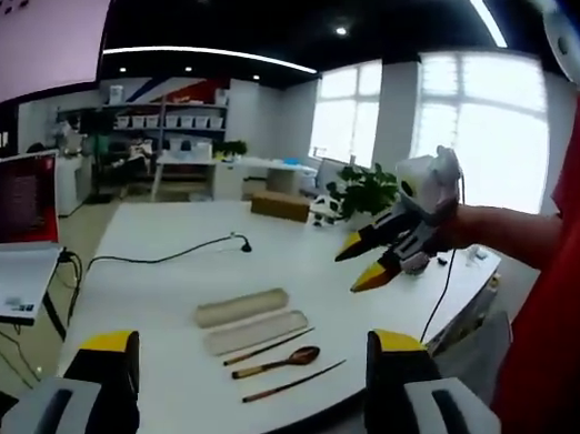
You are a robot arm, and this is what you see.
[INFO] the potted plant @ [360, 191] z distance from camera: 44.7 in
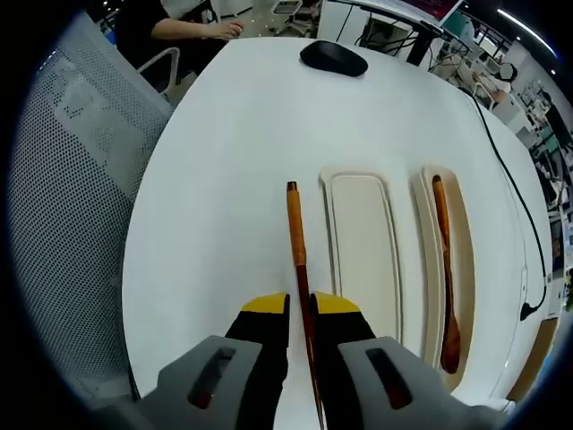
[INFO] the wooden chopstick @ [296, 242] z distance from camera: 5.2 in
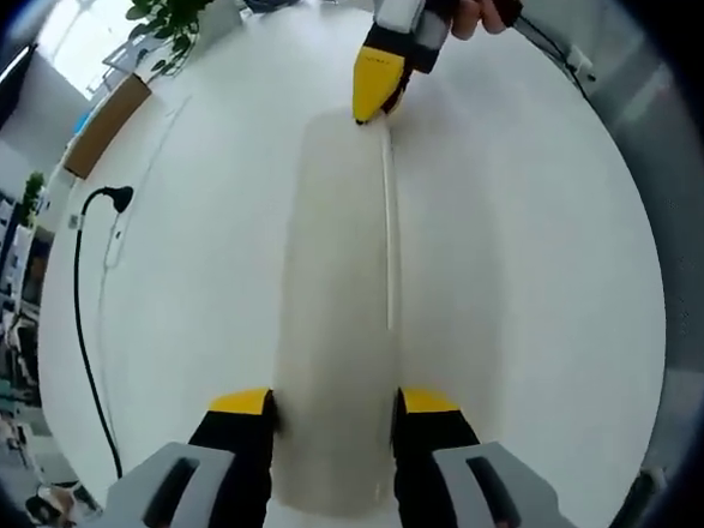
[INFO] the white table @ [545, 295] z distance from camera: 4.6 in
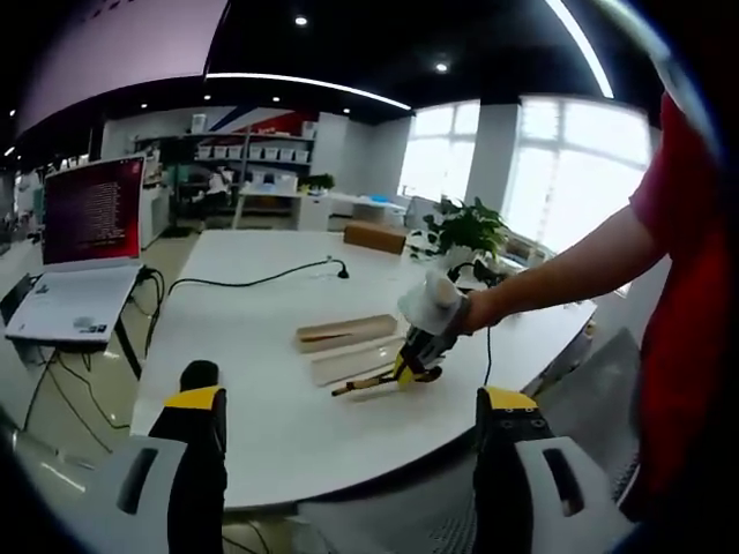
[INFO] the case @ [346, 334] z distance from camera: 19.9 in
